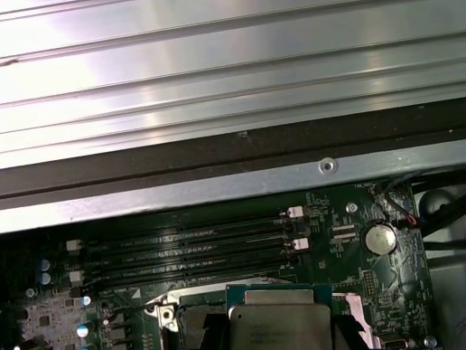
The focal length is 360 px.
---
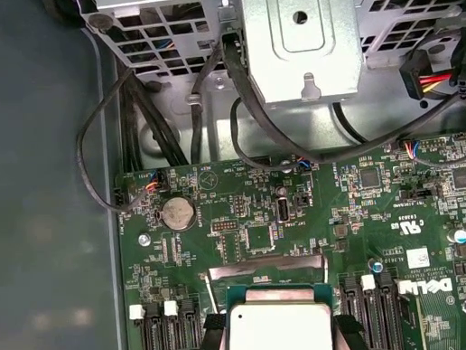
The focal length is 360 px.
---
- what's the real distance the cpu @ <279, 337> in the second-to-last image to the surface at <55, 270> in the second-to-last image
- 17.8 centimetres
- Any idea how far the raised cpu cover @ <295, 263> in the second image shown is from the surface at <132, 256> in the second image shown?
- 10.9 centimetres
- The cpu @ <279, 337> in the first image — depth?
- 14.4 centimetres
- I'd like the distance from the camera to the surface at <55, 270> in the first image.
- 25.2 centimetres
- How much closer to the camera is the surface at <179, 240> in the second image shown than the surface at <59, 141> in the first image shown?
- 6.6 centimetres
